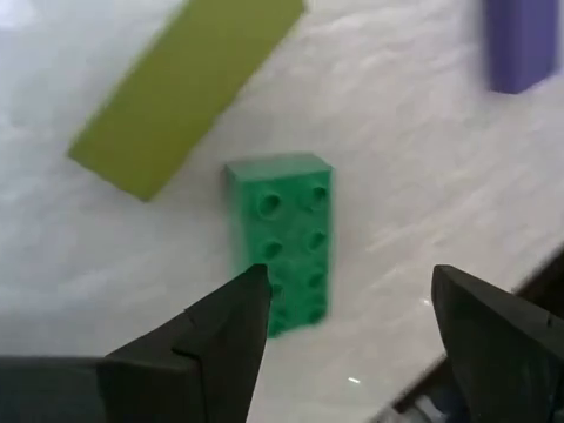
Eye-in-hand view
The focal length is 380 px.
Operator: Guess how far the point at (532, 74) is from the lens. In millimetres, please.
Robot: Approximately 153 millimetres.
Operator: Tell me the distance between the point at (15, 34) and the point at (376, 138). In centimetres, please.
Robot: Estimated: 12.4 centimetres.
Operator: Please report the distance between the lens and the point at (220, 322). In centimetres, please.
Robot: 7.1 centimetres.
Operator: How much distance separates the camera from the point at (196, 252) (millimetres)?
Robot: 150 millimetres or so.
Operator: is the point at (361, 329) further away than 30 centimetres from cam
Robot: no
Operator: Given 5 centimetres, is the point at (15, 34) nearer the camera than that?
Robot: no
